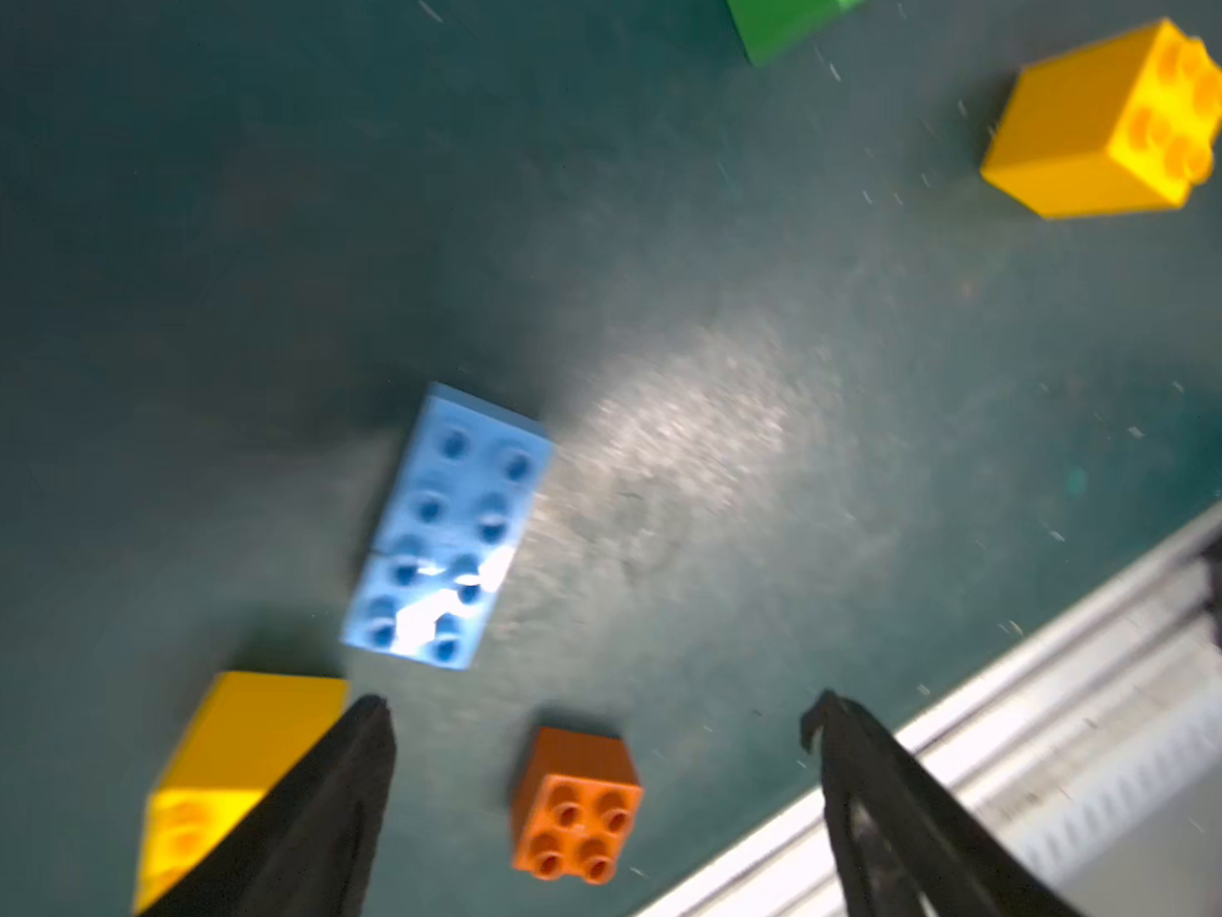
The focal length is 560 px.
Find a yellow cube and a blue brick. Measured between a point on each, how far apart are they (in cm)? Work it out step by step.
Yellow cube: pixel (1117, 113), depth ≈ 13.8 cm
Blue brick: pixel (454, 521), depth ≈ 13.6 cm
Difference across the image ≈ 19.0 cm
Depth difference = 13.8 - 13.6 = 0.2 cm
Distance = √(difference across the image² + depth difference²) = √(19.0² + 0.2²) = 19.0 cm
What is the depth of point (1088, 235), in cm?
18.8
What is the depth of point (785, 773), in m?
0.208
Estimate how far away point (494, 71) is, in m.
0.132
